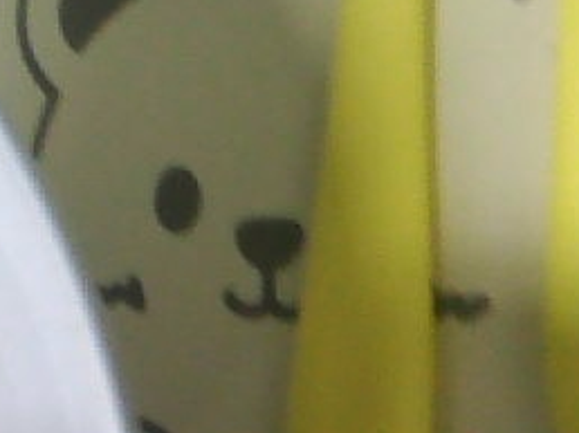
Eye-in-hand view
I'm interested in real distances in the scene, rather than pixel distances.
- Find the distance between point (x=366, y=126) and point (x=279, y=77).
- 0.8 inches.
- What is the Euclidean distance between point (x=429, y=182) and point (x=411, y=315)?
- 0.8 inches.
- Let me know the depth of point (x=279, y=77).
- 7.3 inches.
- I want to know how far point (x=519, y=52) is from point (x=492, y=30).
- 0.2 inches.
